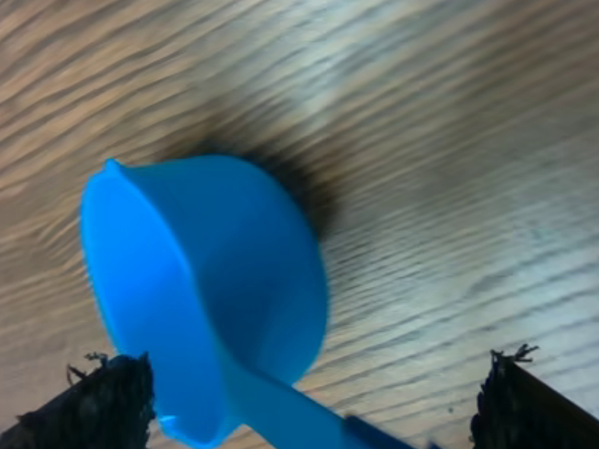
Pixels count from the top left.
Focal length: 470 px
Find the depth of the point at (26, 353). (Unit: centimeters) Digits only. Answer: 26.2
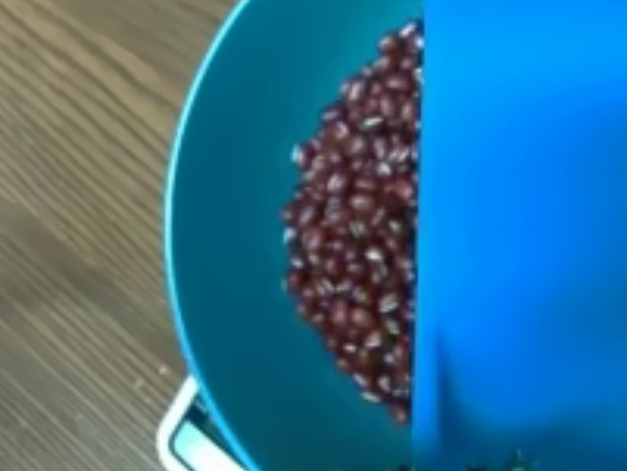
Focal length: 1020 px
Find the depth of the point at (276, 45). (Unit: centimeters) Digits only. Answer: 26.6
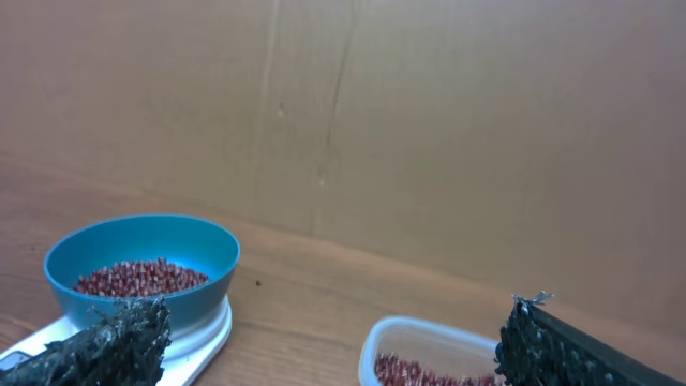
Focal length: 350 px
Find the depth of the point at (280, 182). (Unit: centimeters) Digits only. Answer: 66.6
